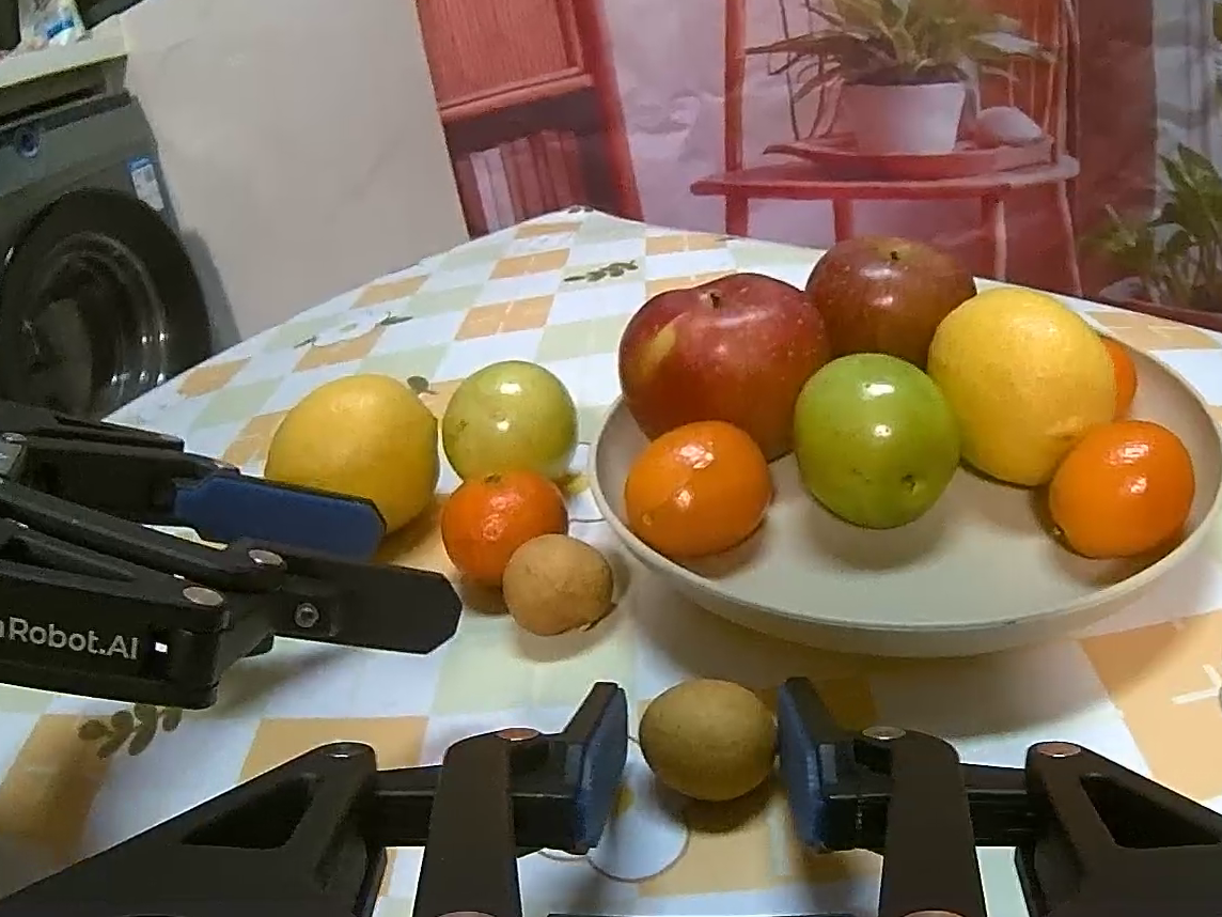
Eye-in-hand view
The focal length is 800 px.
Now find how far the green fruit at (875, 438) is from the washing machine at (66, 289). Give it in centimetres.
about 136.6 centimeters

How wide must the gripper open to fit around the green fruit at (875, 438)? Give it in centimetres.
about 4.4 centimeters

please estimate depth for the green fruit at (875, 438)
Give it in centimetres.
about 19.9 centimeters

which is deeper the lemon or the small brown fruit at (709, 737)
the lemon

How much distance separates the camera from the washing machine? Give it in centimetres.
about 96.0 centimeters

